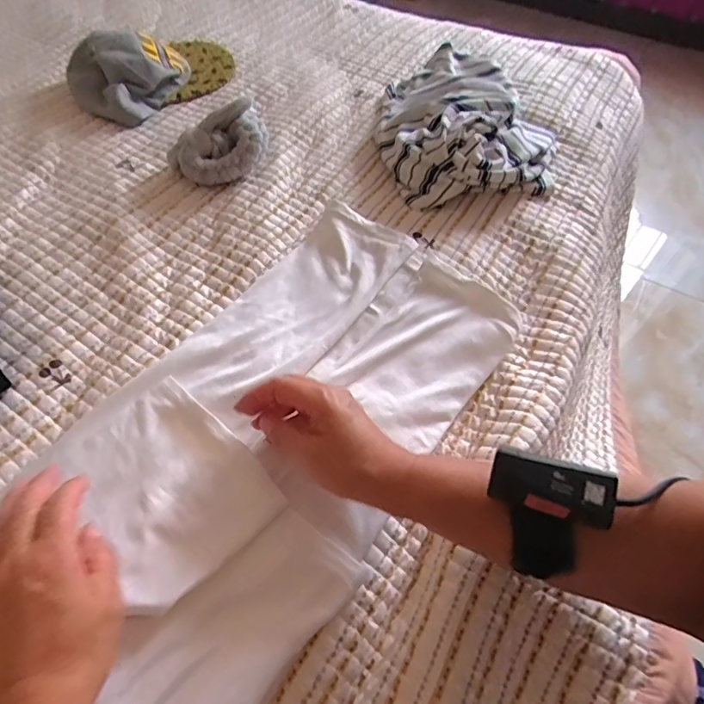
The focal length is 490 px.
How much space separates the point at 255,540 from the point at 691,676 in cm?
33.7

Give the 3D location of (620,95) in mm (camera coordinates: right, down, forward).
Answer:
(441, -422, 811)

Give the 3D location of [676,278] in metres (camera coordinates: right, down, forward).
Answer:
(0.824, -0.187, 1.252)

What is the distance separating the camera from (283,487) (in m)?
0.39

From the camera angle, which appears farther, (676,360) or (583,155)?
(676,360)

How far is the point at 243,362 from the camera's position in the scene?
0.46 m

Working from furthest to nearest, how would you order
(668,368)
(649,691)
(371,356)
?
(668,368) > (371,356) > (649,691)

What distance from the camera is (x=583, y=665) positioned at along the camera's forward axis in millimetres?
355

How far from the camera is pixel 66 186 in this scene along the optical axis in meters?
0.63

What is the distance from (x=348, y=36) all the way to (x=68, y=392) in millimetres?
785

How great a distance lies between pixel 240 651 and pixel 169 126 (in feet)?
2.23

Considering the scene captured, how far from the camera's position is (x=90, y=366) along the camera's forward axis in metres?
0.47

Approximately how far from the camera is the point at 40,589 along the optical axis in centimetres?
26.1

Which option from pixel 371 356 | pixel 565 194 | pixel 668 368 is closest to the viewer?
pixel 371 356

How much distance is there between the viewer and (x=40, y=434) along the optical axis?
428 mm

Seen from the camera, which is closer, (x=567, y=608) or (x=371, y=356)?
(x=567, y=608)

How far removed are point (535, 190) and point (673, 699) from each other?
0.53 meters

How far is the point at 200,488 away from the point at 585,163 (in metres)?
0.64

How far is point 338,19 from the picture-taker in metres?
0.93

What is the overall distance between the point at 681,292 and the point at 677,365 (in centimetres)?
24.8

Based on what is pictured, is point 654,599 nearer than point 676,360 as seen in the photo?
Yes

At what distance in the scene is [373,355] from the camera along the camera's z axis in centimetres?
47.1

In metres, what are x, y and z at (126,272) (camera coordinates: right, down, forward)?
(-0.249, -0.088, 0.543)
